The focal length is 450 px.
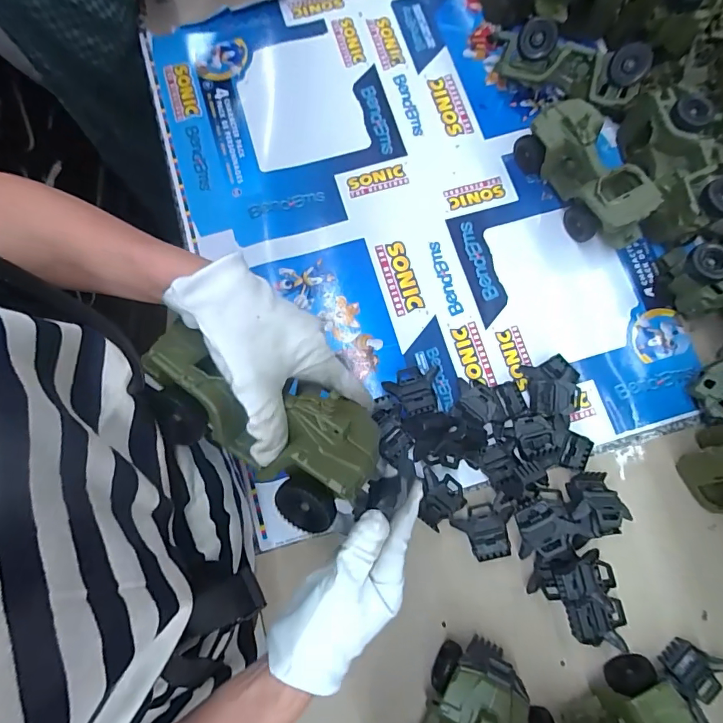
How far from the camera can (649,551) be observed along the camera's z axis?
498mm

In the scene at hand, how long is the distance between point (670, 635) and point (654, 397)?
9.98 inches

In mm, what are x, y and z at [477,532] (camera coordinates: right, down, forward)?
(126, 185, 486)

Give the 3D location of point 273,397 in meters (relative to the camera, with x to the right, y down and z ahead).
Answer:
(-0.059, 0.024, 0.303)

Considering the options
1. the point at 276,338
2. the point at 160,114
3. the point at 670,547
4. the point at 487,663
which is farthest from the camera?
the point at 160,114

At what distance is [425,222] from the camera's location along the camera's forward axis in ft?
1.888

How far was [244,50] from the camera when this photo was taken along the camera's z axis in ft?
2.060

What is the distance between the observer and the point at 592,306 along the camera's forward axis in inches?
22.24

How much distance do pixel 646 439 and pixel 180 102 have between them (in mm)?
732

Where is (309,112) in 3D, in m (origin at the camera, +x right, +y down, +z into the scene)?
(-0.072, -0.343, 0.616)

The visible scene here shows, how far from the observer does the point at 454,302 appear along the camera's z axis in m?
0.552

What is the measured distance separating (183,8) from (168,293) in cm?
67.7

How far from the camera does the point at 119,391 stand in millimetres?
279

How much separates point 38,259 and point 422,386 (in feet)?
1.240

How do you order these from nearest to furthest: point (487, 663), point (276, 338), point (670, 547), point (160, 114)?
point (276, 338)
point (487, 663)
point (670, 547)
point (160, 114)

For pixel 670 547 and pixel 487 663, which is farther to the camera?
pixel 670 547

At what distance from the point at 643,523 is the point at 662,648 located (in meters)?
0.123

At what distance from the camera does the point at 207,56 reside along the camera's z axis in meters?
0.629

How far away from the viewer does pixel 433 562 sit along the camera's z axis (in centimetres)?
48.0

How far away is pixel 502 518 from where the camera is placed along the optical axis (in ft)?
1.589

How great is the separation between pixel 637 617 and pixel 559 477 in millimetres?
158

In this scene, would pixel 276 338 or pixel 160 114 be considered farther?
pixel 160 114

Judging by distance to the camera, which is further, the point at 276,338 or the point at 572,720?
the point at 572,720
